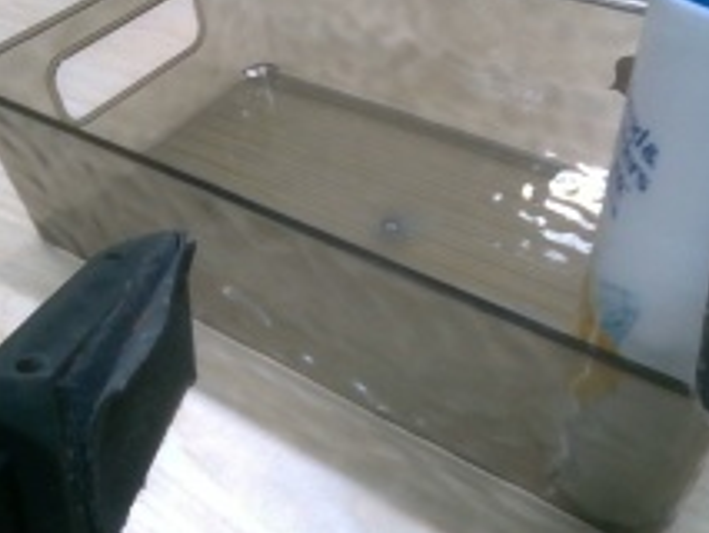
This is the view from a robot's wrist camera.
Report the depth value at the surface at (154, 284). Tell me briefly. Somewhere near 0.09 m.
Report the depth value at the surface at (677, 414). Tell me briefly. Somewhere near 0.15 m.
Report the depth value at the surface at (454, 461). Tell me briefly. Somewhere near 0.22 m.
